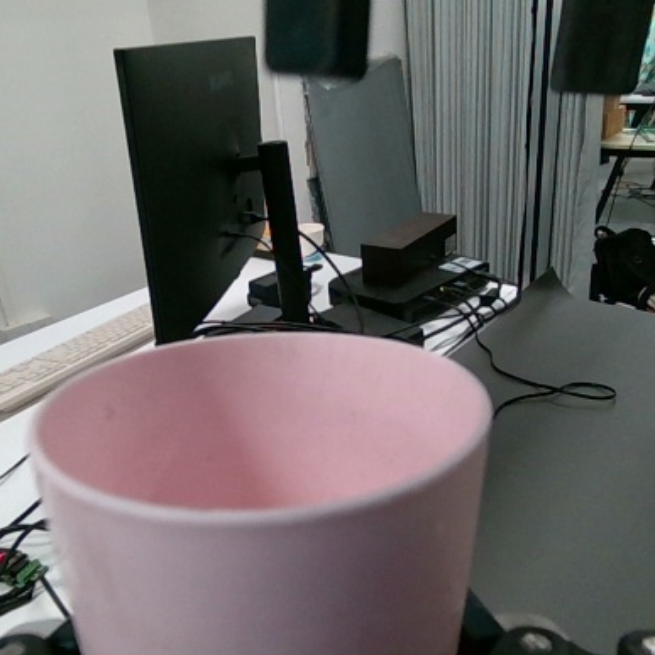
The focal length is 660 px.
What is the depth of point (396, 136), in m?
2.476
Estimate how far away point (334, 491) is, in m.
0.134
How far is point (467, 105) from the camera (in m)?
2.350
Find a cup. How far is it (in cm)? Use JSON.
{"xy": [269, 515], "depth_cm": 7.3}
